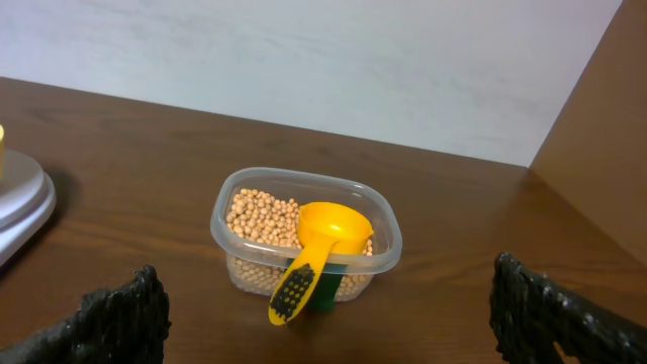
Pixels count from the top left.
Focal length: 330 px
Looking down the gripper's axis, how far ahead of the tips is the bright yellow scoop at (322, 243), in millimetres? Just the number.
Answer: 137
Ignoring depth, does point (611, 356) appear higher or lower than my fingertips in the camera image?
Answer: lower
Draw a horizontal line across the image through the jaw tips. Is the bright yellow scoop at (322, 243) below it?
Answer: no
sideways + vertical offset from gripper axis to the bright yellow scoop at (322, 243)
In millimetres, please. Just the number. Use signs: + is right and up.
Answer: [1, -77]
